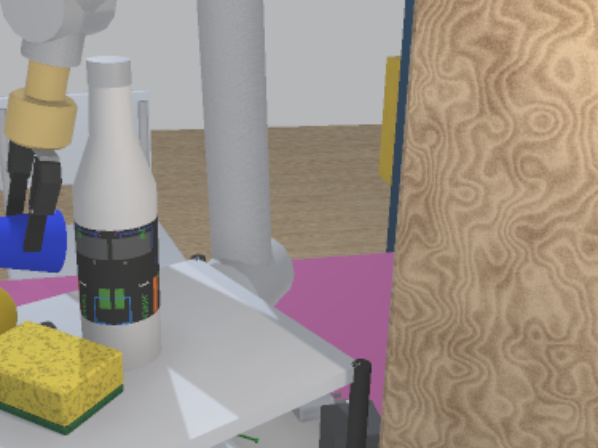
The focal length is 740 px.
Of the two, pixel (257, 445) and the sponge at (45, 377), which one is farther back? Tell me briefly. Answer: Pixel (257, 445) is deeper.
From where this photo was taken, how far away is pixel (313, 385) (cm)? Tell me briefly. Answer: 55.9 cm or so.
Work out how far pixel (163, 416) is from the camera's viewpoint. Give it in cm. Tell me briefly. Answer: 51.8 cm.
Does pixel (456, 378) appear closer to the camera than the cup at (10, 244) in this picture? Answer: Yes
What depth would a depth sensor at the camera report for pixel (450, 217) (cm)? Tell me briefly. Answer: Close to 47.8 cm.
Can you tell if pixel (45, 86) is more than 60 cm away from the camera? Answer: Yes
